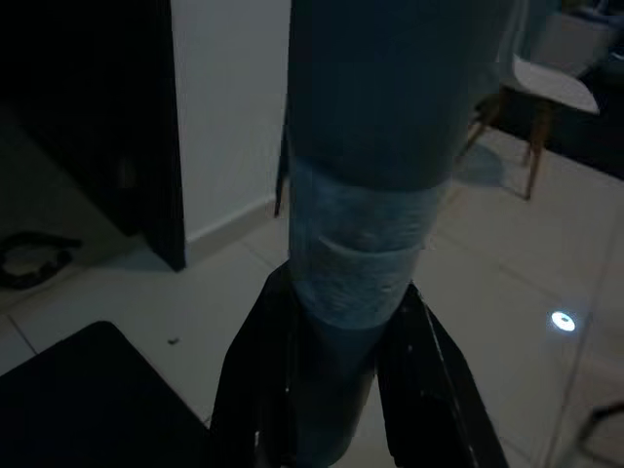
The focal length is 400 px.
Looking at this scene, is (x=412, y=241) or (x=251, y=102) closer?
(x=412, y=241)

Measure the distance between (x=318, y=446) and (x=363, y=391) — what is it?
0.02m

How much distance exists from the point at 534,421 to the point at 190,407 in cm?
76.0

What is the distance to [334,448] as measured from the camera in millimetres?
101

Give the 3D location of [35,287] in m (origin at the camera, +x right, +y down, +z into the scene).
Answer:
(-0.644, 0.126, 0.905)

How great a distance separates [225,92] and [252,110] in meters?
0.09

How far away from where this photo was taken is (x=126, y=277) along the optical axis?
96.8cm

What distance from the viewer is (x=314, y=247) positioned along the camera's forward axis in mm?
63

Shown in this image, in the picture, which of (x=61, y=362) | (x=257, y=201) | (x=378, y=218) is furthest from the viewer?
(x=257, y=201)

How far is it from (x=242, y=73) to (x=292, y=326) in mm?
879

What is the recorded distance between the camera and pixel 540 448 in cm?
85.5

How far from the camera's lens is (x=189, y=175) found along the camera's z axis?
0.89m

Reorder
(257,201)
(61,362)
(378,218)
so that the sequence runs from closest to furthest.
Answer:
(378,218) < (61,362) < (257,201)

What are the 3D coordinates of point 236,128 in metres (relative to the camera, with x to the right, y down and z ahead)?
(-0.183, -0.241, 0.917)

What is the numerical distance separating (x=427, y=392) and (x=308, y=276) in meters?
0.03

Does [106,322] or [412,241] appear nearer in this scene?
[412,241]

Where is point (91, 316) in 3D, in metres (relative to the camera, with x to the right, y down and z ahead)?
(-0.501, 0.188, 0.880)

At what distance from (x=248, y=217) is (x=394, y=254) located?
3.522ft

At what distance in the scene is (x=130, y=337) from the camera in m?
0.86

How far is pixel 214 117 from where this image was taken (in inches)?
33.98

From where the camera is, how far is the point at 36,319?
2.802 feet

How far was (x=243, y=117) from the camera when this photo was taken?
919mm
